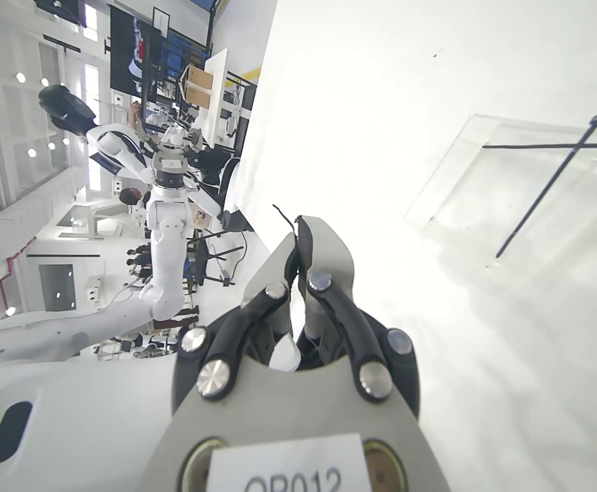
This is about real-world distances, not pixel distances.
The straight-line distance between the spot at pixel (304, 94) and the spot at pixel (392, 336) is 18.5 in.
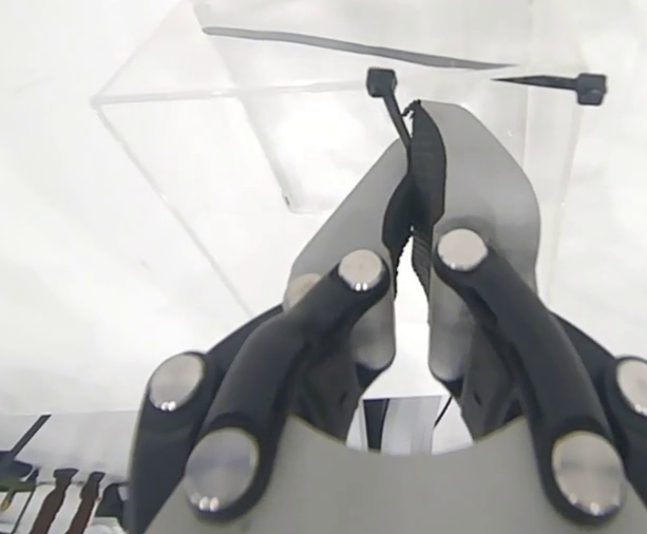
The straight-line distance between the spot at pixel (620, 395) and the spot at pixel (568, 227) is 4.4 in.
